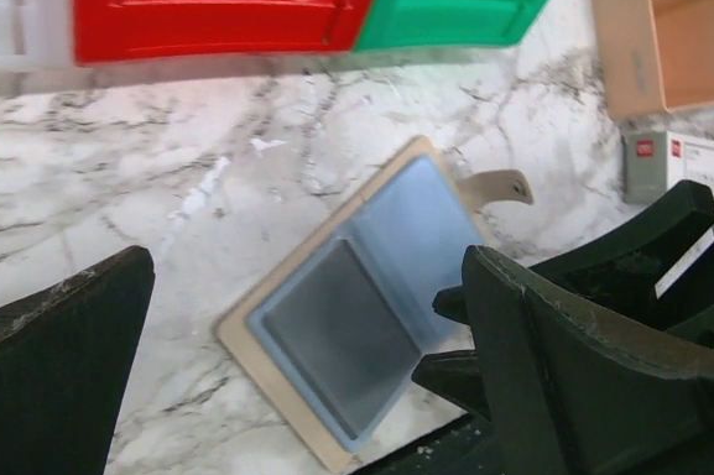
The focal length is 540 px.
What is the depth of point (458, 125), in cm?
32.9
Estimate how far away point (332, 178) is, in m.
0.280
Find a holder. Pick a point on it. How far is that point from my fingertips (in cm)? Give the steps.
Where the fingertips would meet: pixel (309, 258), depth ≈ 14.9 cm
Holder: pixel (401, 222), depth ≈ 29.0 cm
Forward = object depth − fingertip depth = 29.0 − 14.9 = 14.1 cm
Right of the fingertips ≈ 4.3 cm
Down from the fingertips ≈ -0.2 cm
Distance = √(forward² + right² + down²) = √(14.1² + 4.3² + (-0.2)²) = 14.7 cm
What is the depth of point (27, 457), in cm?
8.7
